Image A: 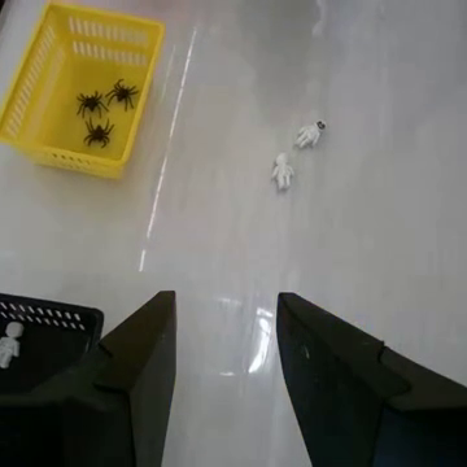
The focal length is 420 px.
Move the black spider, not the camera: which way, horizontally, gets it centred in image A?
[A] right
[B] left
A
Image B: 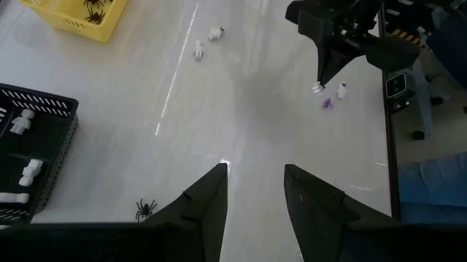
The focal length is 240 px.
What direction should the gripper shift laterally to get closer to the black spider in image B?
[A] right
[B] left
B
